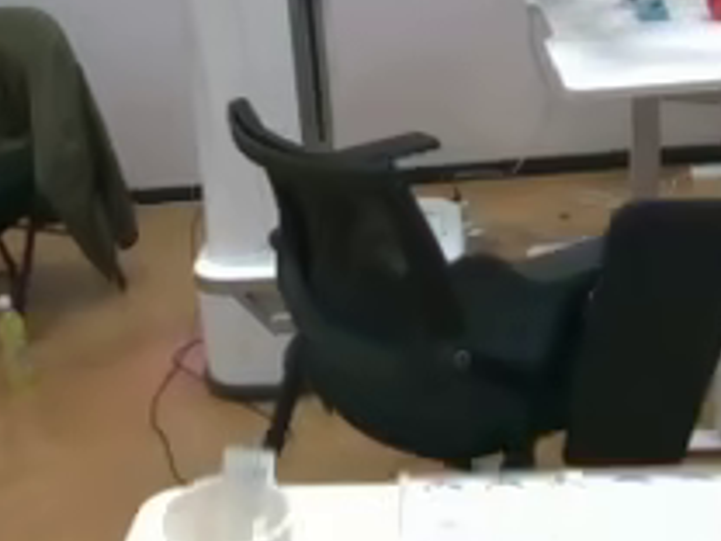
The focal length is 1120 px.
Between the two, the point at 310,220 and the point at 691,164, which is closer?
the point at 310,220

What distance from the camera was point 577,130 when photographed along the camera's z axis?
11.645 feet

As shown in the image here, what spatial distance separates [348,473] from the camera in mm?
2107

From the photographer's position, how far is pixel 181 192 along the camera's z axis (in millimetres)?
3690

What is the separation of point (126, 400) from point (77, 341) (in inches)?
14.83

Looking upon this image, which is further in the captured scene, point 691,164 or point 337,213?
point 691,164

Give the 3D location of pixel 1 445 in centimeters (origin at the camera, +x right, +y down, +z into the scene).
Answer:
(-75.7, 36.9, 229.5)

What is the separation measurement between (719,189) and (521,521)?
8.830 feet

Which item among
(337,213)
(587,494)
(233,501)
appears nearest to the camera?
(233,501)

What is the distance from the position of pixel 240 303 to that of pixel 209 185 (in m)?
0.254

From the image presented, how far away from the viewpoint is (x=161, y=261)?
3.161 meters

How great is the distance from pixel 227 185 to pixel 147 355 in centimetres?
55.8

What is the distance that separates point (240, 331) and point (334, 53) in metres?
1.334

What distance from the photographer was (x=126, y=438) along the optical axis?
228.6 cm

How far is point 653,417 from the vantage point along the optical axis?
1336mm

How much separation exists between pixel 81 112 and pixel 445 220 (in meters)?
0.968

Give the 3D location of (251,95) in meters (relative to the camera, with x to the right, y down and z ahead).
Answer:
(-0.219, -0.343, 2.192)

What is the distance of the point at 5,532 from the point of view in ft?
6.604

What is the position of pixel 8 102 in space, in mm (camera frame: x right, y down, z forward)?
(-924, -440, 2860)

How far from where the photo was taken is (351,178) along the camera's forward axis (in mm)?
1230

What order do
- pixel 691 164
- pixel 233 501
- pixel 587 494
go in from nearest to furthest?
pixel 233 501
pixel 587 494
pixel 691 164

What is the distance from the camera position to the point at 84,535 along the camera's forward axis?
198.3cm
